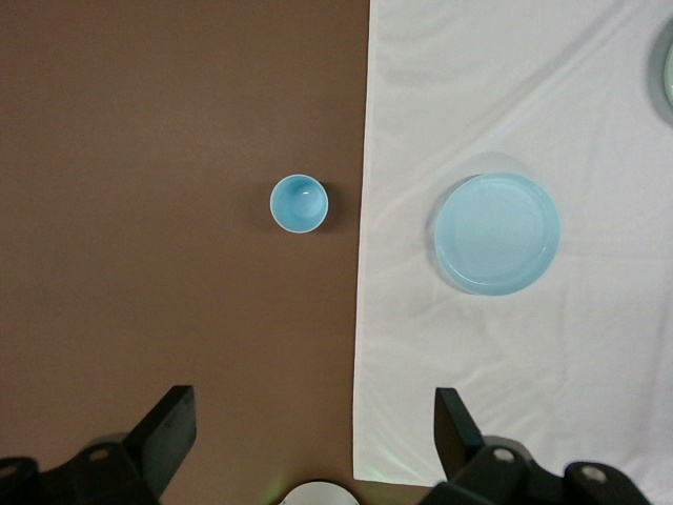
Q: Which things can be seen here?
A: A cup, a plate, a white cloth, part of a pale round item at the right edge, a white rounded object at the bottom edge, and black gripper parts on a brown surface.
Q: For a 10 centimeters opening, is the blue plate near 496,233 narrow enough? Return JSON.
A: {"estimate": false}
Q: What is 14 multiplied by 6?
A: 14 multiplied by 6 is 84.
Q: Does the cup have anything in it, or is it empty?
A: It looks empty.
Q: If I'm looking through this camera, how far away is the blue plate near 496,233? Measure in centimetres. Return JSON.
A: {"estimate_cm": 60.9}
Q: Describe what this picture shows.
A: It is a view from above of a brown surface partly covered by a white cloth, with a small blue cup on the bare part, a light blue plate on the cloth, and black gripper parts at the bottom.
